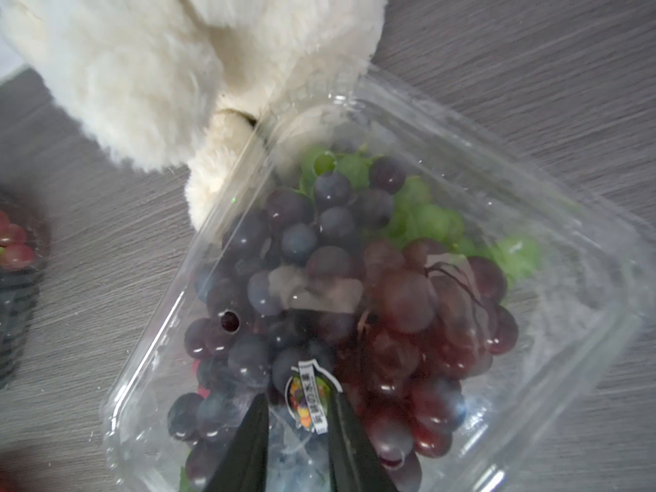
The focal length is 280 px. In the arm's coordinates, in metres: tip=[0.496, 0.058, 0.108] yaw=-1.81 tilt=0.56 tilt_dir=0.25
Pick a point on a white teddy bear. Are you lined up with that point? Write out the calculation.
White teddy bear: at (161, 72)
Going straight down, the gripper lands at: (307, 403)
Offset right in the picture ≈ -0.036 m
Offset up in the picture ≈ 0.097 m
Picture right, in the arm's axes = (cos(yaw), sin(yaw)) = (cos(-1.81), sin(-1.81)) = (-0.237, -0.972)
Picture up, in the arm's axes = (-sin(yaw), cos(yaw)) = (0.972, -0.237)
Move = offset right · picture right + offset up · picture up = -0.036 · (-0.237, -0.972) + 0.097 · (0.972, -0.237) = (0.103, 0.012) m
Goal = tip + move = (0.496, 0.058) + (0.103, 0.012) = (0.599, 0.070) m
Distance to move = √(0.103² + 0.012²) = 0.104 m
Lined up (within 0.02 m)? 0.104 ≥ 0.02, so no
